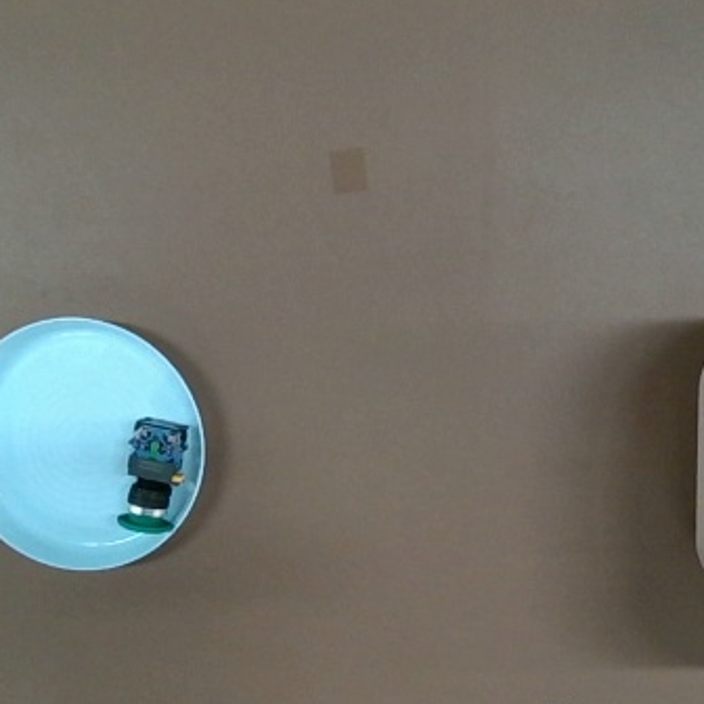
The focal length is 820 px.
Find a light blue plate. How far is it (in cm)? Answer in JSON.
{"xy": [51, 403], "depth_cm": 59.8}
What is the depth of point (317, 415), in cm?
59.3
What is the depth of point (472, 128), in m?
0.561
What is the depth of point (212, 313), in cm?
58.7
